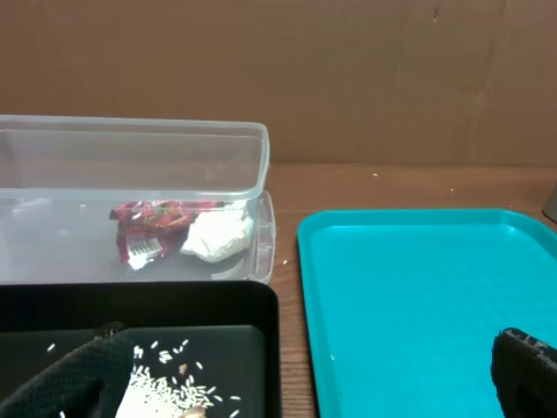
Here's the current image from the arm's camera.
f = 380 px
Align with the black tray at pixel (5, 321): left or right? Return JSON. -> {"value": "left"}
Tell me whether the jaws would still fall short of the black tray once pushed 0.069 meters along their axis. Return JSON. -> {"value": true}
